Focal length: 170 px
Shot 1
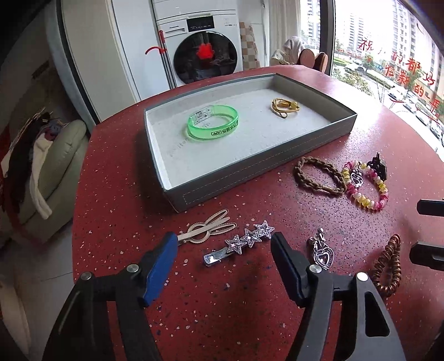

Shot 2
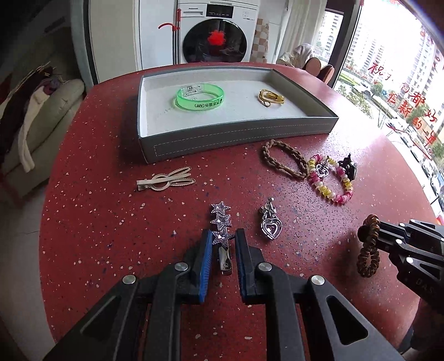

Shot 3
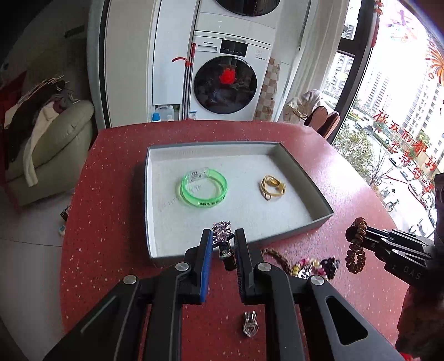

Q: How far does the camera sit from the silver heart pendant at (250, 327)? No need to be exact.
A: 149 millimeters
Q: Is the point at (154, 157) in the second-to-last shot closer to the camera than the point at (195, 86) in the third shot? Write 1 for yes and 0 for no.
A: 1
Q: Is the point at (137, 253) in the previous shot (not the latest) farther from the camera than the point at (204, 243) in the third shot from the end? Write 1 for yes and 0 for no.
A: 0
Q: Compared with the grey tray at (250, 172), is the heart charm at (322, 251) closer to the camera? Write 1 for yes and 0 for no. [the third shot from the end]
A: 1
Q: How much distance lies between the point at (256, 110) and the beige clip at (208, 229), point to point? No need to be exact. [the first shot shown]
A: 210 millimeters
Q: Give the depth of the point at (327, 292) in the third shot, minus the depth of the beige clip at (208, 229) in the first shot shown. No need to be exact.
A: -92 millimeters
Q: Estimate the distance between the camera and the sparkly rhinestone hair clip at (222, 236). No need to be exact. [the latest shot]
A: 128 millimeters
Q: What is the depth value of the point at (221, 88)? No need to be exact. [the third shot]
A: 1141 millimeters
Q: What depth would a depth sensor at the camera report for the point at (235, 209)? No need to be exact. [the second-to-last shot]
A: 150 millimeters
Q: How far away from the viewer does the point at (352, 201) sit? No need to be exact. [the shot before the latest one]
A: 169 millimeters
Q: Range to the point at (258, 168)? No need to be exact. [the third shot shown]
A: 347 millimeters
